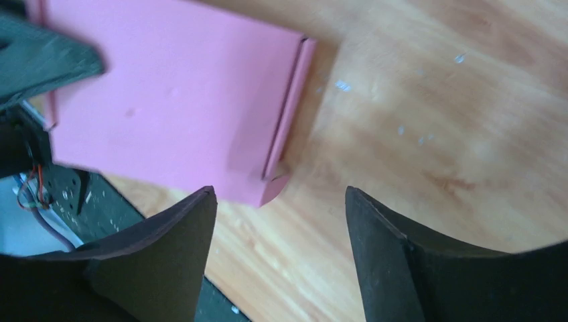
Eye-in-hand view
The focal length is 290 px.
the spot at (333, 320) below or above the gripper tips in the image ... below
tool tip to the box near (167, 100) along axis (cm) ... 3.8
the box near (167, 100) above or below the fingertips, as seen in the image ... above
